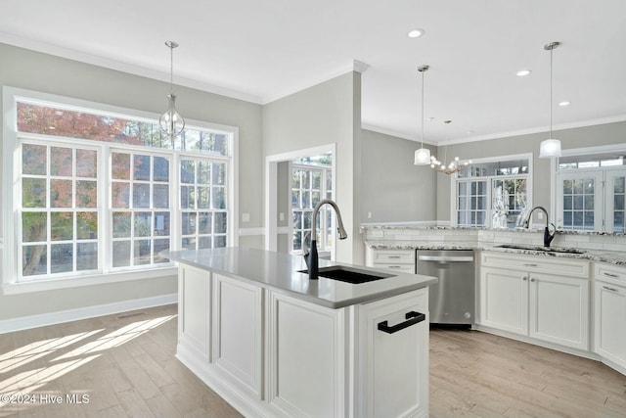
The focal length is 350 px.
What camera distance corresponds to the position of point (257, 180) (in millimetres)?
5520

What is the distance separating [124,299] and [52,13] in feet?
10.0

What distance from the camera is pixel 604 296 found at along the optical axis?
9.39 feet

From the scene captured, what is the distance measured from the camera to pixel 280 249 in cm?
594

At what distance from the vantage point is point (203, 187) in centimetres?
502

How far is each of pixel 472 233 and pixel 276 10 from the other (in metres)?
3.10

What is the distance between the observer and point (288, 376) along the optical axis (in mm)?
1861

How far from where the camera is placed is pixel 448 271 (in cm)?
370

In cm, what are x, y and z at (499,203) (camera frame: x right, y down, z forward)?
(412, -13, 780)

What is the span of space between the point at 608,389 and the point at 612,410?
1.13 ft

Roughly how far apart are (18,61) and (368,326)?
435cm

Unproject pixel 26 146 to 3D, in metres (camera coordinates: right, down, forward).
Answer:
(-3.01, -0.66, 3.71)

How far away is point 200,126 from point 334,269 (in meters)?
3.42

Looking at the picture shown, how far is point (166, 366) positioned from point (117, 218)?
7.31 ft

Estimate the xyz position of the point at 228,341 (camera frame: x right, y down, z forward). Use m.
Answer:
(-0.55, 0.86, 2.30)

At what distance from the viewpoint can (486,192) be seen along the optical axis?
8008 mm

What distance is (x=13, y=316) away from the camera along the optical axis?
361 cm

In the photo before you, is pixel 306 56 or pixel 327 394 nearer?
pixel 327 394

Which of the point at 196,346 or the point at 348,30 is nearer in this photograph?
the point at 196,346

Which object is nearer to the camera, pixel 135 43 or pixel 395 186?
pixel 135 43

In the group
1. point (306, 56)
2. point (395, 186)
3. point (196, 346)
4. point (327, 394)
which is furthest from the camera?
point (395, 186)

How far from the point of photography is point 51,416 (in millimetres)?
2154

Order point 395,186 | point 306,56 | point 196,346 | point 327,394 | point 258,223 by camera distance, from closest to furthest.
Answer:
point 327,394 → point 196,346 → point 306,56 → point 258,223 → point 395,186
